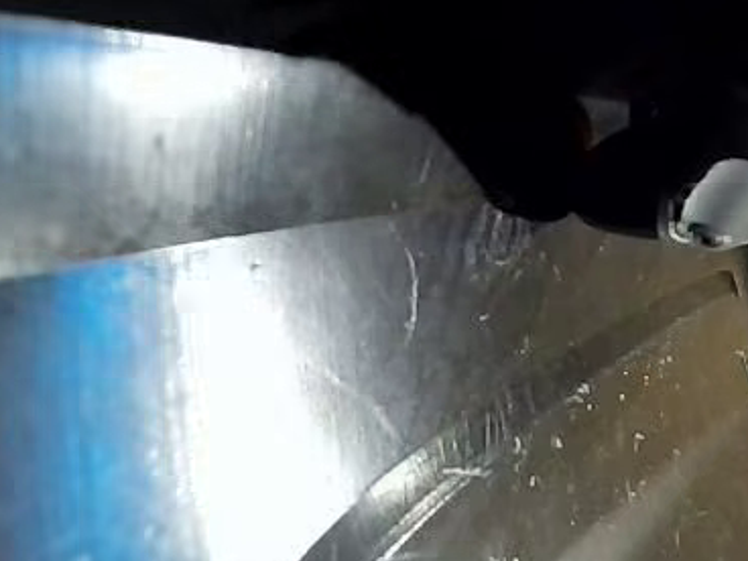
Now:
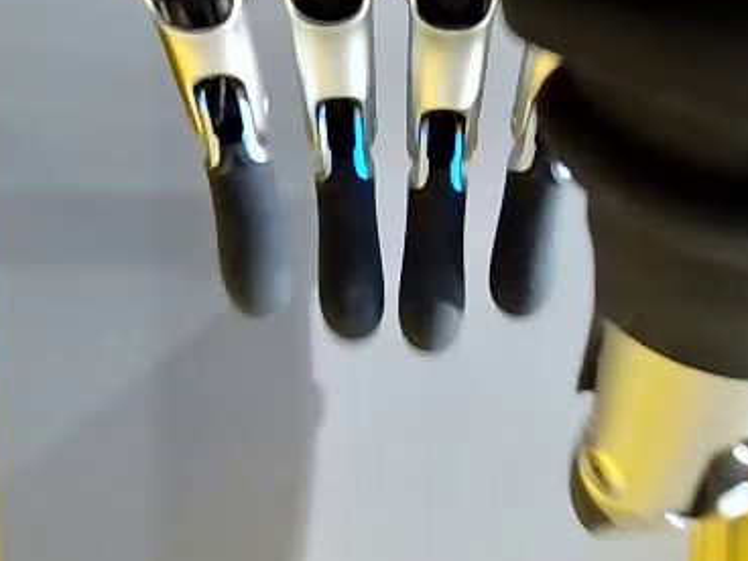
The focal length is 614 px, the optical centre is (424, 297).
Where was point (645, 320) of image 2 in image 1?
on the gripper
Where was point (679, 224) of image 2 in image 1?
on the gripper
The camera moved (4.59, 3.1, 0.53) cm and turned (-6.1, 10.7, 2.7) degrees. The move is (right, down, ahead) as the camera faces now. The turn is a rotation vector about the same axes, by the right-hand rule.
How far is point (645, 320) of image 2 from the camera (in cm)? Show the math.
Match in image 1: it moves with the camera, so can't triangulate
Estimated depth ≈ 7.2 cm
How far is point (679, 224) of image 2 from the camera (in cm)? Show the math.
Match in image 1: it moves with the camera, so can't triangulate
Estimated depth ≈ 6.0 cm
